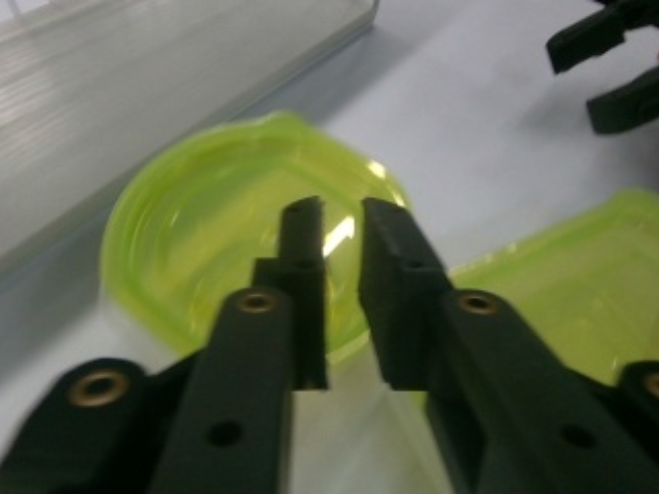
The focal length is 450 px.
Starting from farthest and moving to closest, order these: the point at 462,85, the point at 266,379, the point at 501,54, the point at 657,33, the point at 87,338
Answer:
the point at 657,33 → the point at 501,54 → the point at 462,85 → the point at 87,338 → the point at 266,379

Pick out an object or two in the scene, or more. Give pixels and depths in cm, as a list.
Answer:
- round container (215, 225): 19.5 cm

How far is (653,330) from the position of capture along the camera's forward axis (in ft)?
0.732

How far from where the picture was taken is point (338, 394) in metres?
0.189

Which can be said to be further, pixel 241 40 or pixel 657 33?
pixel 657 33

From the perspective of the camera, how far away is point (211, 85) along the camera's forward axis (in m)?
0.261

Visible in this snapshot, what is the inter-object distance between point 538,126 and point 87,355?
0.959ft

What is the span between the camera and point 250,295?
0.080 meters

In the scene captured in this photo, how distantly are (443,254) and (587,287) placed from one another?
0.075 metres

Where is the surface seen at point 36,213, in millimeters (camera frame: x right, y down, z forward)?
(-136, -16, 200)

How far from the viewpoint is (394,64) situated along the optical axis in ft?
1.042

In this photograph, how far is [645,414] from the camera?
6.0cm

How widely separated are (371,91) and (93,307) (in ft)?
0.699

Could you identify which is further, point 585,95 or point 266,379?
point 585,95

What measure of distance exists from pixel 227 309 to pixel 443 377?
0.039 m

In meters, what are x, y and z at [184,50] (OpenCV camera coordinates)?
(-0.092, -0.124, 0.277)

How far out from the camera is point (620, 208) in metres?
0.264

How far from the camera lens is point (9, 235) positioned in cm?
19.1
